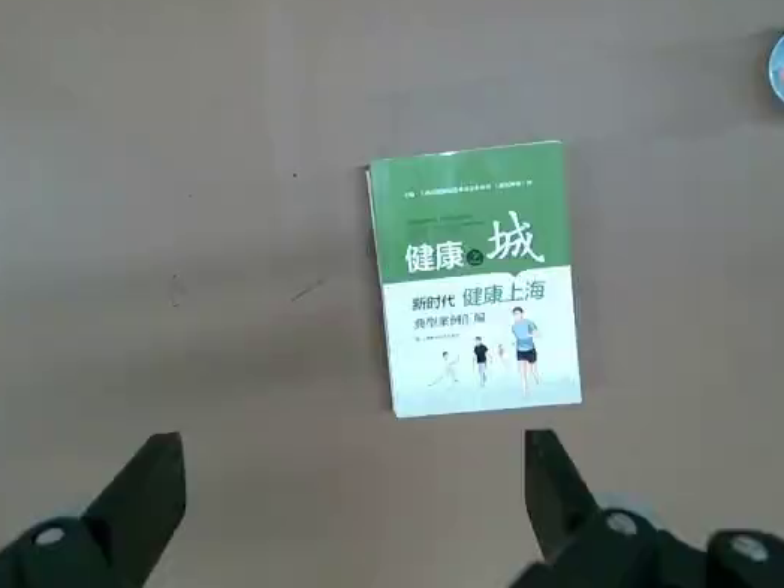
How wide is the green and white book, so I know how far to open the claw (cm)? 17.2
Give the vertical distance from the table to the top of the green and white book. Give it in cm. 4.5
